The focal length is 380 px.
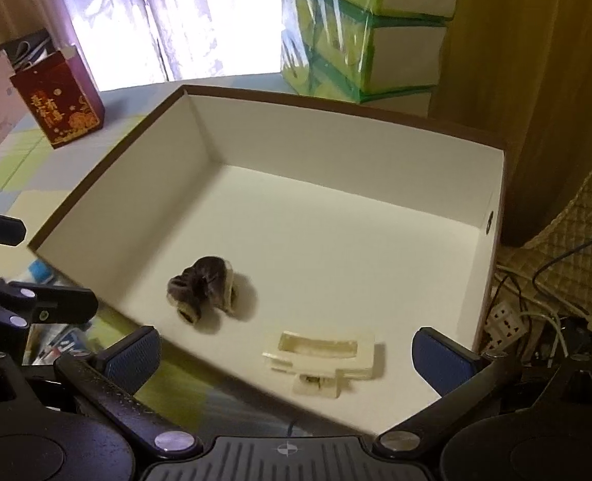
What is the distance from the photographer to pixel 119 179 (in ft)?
1.144

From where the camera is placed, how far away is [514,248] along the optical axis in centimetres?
71.8

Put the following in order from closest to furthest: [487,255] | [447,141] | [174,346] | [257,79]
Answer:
[174,346] → [487,255] → [447,141] → [257,79]

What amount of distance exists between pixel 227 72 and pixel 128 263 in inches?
50.77

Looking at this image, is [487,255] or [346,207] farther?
[346,207]

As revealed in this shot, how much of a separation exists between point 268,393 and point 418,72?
339 millimetres

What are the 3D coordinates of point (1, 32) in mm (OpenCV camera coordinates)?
(-1484, -1060, 1309)

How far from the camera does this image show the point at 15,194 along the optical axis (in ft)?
1.681

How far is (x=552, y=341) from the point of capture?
1.799ft

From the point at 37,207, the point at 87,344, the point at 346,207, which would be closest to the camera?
the point at 87,344

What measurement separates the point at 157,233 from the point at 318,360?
237 millimetres

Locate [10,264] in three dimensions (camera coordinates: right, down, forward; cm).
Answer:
(-39.0, 3.3, 42.0)

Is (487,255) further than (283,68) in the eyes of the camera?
No

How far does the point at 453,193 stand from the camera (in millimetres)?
340

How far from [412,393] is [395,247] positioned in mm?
140

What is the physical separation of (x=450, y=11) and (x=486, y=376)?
0.371 metres

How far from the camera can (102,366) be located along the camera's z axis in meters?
0.090

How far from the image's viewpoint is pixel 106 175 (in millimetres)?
333

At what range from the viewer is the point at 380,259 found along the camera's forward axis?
0.355 meters

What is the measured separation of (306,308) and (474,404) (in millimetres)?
271

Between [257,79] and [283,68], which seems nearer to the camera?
[283,68]

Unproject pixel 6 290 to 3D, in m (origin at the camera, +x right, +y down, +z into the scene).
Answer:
(-0.115, 0.020, 0.121)

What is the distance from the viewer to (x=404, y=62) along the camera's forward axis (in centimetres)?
34.7
